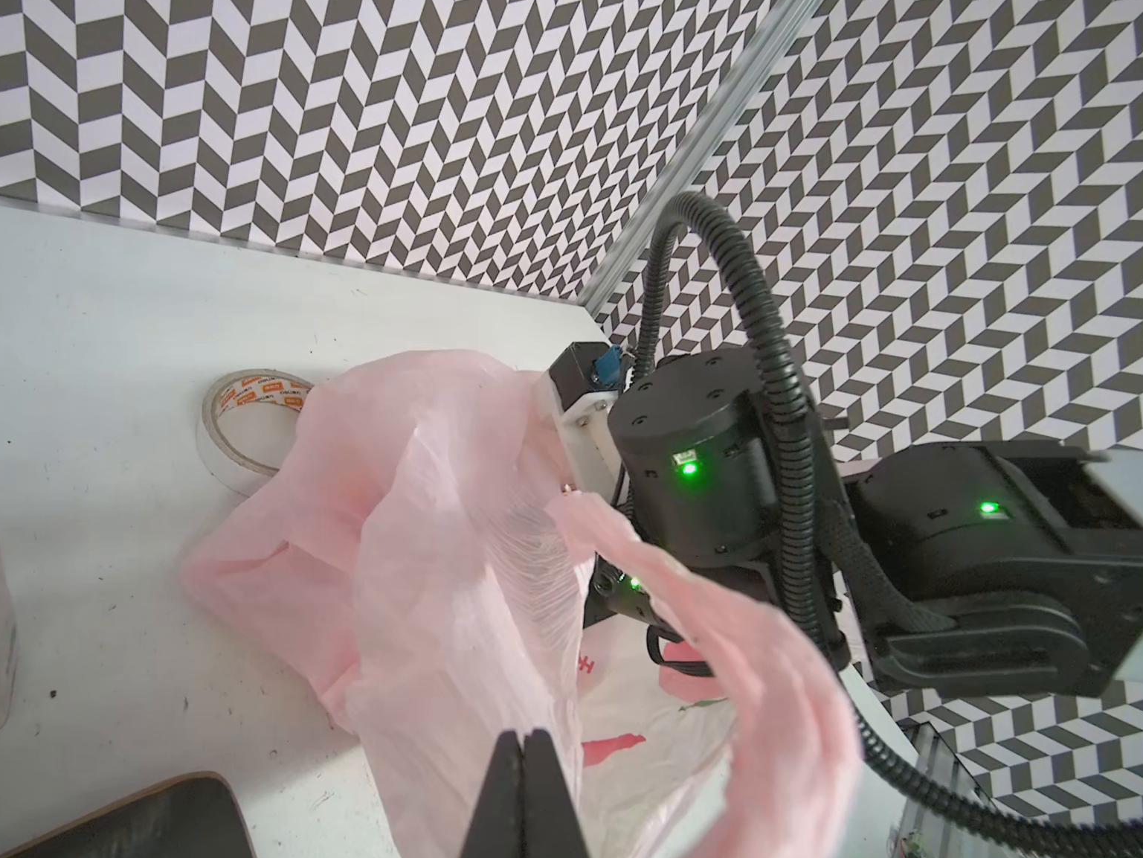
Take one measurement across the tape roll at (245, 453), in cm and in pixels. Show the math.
True span ≈ 8.7 cm
Edges: (224, 484), (266, 369)
Span in pixels = √((266 − 224)² + (484 − 369)²) = 122 px
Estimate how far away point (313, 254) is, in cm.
51.7
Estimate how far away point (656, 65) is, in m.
0.566
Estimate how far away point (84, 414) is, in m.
0.296
